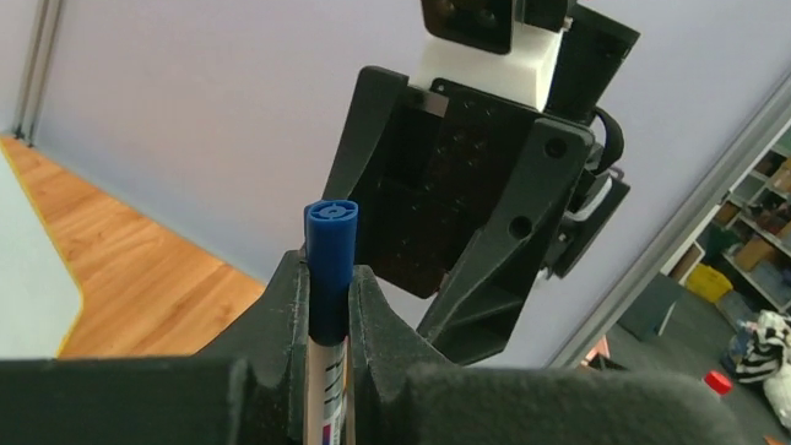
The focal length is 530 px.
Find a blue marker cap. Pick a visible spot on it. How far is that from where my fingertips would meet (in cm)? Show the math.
Where the fingertips would meet: pixel (330, 268), depth ≈ 14.9 cm
Blue marker cap: pixel (332, 216), depth ≈ 11.9 cm
Forward = object depth - fingertip depth = 11.9 - 14.9 = -3.0 cm
Right of the fingertips ≈ 0.1 cm
Down from the fingertips ≈ -1.5 cm
Straight-line distance = sqrt(forward^2 + right^2 + down^2) = sqrt((-3.0)^2 + 0.1^2 + (-1.5)^2) = 3.4 cm
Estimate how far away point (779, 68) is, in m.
0.652
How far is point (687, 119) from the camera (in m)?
0.696
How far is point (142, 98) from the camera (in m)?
0.901
